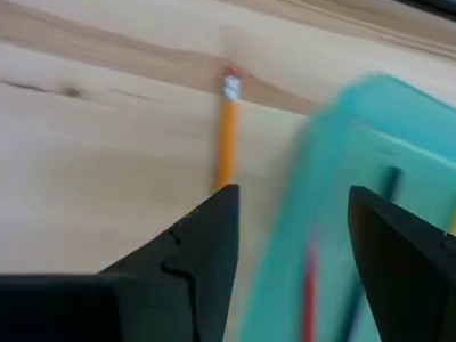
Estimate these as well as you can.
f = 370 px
From the hand's current position, the orange pencil near (227, 135) is to the left.
